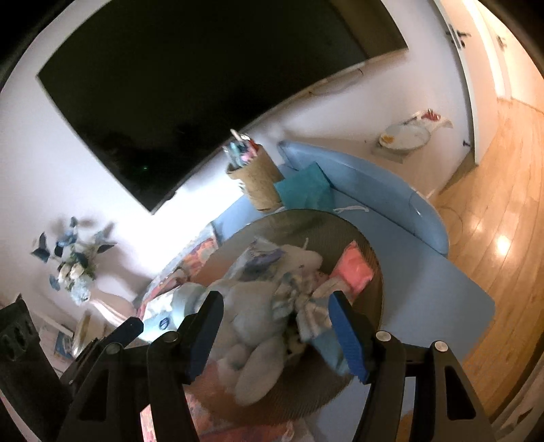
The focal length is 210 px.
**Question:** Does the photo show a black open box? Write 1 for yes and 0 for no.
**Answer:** 0

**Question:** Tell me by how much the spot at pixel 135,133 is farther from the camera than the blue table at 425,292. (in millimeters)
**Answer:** 141 mm.

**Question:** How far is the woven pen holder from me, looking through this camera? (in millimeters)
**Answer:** 432 mm.

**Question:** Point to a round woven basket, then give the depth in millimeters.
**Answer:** 373,263, 195 mm

